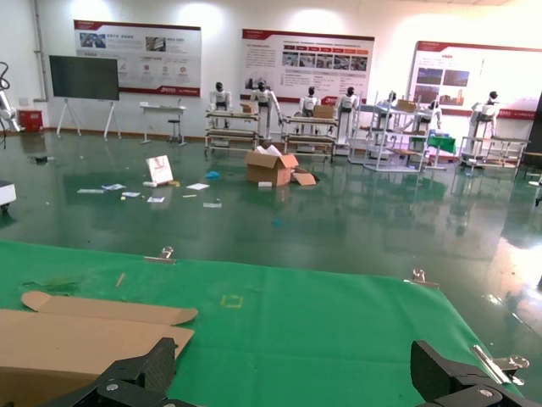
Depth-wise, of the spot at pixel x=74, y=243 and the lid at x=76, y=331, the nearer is the lid at x=76, y=331.
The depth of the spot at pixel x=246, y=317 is fifty-nine centimetres.
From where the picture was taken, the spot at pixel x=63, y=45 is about six hundred eighty-six centimetres away.
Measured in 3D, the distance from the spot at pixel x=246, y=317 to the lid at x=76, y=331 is twenty-seven centimetres.
